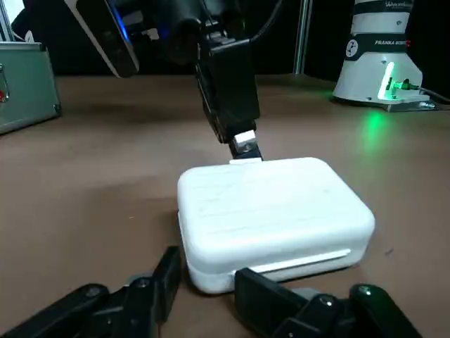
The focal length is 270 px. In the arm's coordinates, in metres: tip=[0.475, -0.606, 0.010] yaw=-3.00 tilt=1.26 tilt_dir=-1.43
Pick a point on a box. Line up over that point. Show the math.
Box: at (274, 219)
Where the gripper would land: (211, 261)
Offset right in the picture ≈ 0.033 m
Offset up in the picture ≈ 0.000 m
Picture right, in the arm's axes = (cos(yaw), sin(yaw)) = (cos(-3.00), sin(-3.00)) = (-0.990, -0.141)
Picture up, in the arm's axes = (-sin(yaw), cos(yaw)) = (0.141, -0.990)
Move = offset right × picture right + offset up × picture up = 0.033 × (-0.990, -0.141) + 0.000 × (0.141, -0.990) = (-0.033, -0.005) m
Goal = tip + move = (0.475, -0.606) + (-0.033, -0.005) = (0.442, -0.611) m
Distance to move = √((-0.033)² + (-0.005)²) = 0.033 m
Lined up already (within 0.02 m)? 0.033 ≥ 0.02, so no
